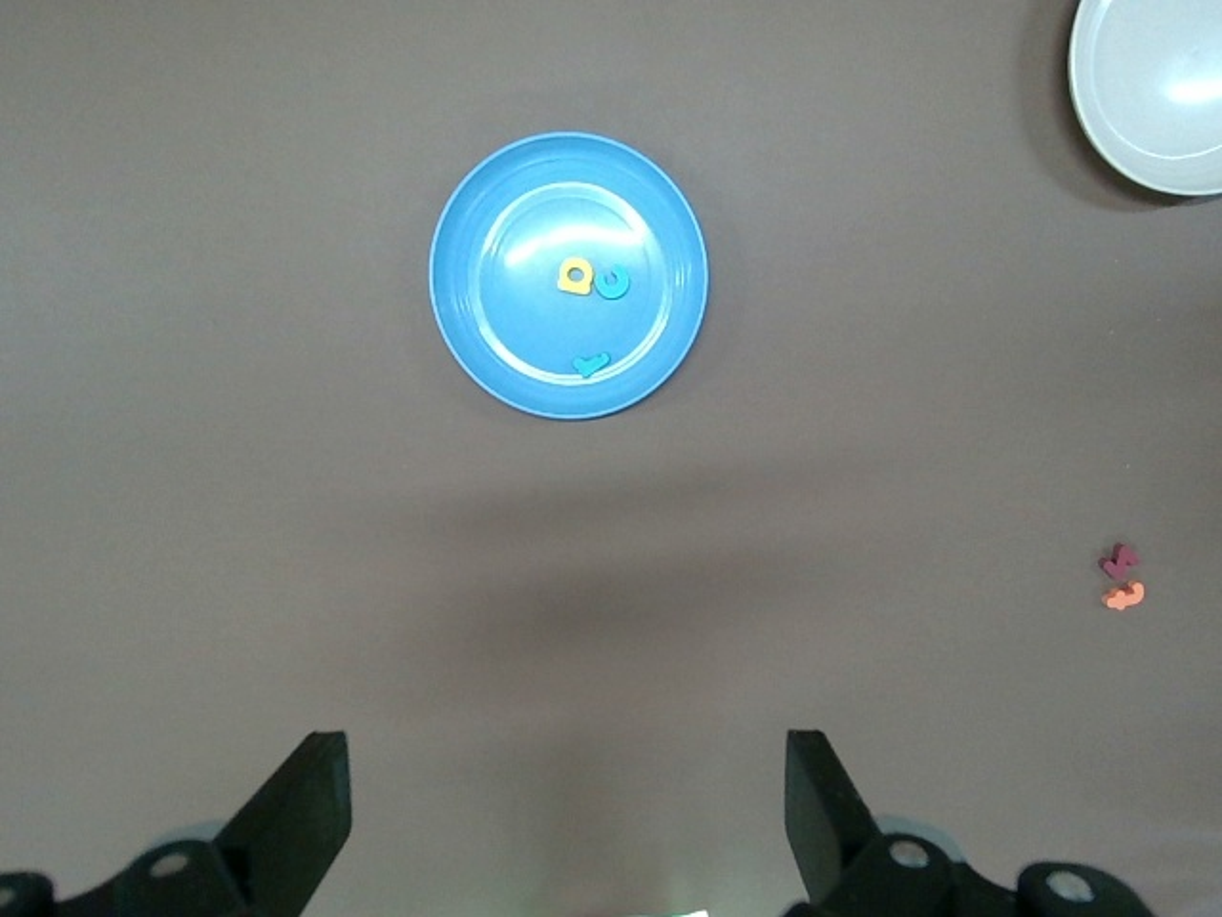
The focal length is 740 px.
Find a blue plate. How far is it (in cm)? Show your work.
Position in the image: (566, 262)
Endpoints: (568, 134), (568, 417)
Size in the image = 417 - 134 = 283 px
Real size ≈ 19.6 cm
Depth = focal length · real size / size in the image = 740 · 19.6 / 283 = 51.3 cm
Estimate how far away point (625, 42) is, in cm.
51.4
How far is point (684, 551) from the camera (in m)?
0.587
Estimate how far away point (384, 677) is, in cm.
60.5
